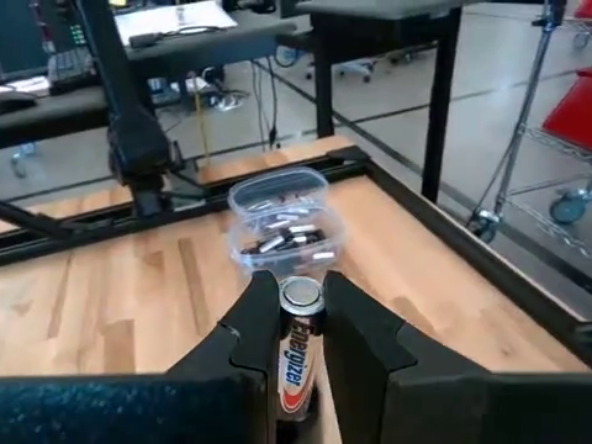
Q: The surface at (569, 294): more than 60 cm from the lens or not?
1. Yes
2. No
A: 1
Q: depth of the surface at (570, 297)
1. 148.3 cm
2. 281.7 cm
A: 1
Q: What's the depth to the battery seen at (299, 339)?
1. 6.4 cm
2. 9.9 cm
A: 2
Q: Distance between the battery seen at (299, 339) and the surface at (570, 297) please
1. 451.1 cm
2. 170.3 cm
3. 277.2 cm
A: 2
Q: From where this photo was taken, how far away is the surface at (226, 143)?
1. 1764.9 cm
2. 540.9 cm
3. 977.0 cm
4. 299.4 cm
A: 4
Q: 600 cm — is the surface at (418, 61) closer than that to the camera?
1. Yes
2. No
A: 1
